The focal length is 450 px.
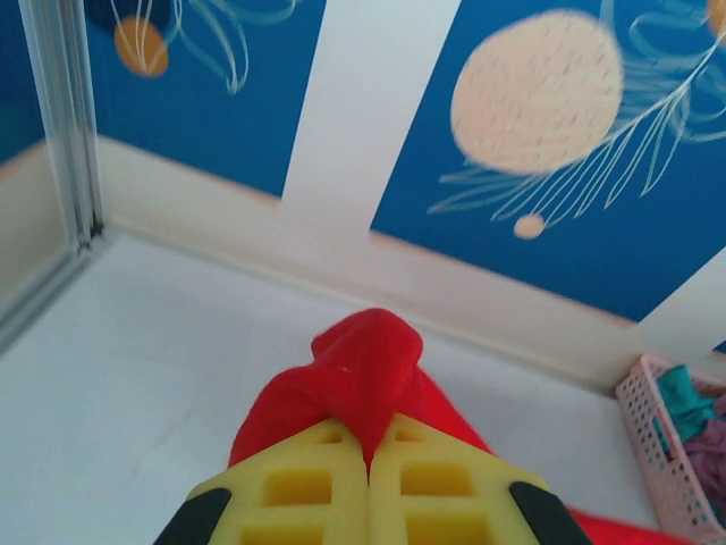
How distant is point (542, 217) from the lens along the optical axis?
1.819 ft

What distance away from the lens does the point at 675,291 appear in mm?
596

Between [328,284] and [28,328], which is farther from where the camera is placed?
[328,284]

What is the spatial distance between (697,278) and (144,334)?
0.707 m

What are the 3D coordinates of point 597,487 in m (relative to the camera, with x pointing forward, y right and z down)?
(0.576, 0.305, 0.281)

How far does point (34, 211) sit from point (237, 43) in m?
0.336

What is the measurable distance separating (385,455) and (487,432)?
1.864 ft

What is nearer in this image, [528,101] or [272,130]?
[528,101]

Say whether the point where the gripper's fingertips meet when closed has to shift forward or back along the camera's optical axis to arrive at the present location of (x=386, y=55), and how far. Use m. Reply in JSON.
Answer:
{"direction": "forward", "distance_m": 0.366}

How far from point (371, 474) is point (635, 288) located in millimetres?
652

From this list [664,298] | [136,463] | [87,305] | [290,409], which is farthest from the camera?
[664,298]

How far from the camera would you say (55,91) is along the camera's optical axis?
1.666 feet

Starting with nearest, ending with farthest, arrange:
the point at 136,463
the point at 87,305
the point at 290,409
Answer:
the point at 290,409 < the point at 136,463 < the point at 87,305

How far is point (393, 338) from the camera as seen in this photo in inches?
3.89

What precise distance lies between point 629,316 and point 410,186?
375mm

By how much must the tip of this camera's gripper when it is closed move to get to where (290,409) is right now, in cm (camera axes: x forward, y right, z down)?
(0.3, -1.7, -0.5)

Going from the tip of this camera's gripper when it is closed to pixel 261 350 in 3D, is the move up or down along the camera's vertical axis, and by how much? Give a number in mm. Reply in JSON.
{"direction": "down", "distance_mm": 65}

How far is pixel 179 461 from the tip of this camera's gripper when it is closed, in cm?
43.1

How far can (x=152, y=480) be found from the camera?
429 mm

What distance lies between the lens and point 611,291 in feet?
2.006

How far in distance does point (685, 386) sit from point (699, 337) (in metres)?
0.075

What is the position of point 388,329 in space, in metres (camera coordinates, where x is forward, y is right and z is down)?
(0.101, 0.006, 0.013)

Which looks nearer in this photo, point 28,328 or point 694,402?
point 28,328

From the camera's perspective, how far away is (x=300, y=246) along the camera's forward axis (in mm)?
640

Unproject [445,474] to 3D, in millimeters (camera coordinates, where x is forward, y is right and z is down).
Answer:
(71, 13, 32)

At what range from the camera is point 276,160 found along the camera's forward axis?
55.7cm

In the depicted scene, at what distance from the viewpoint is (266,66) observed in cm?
48.5
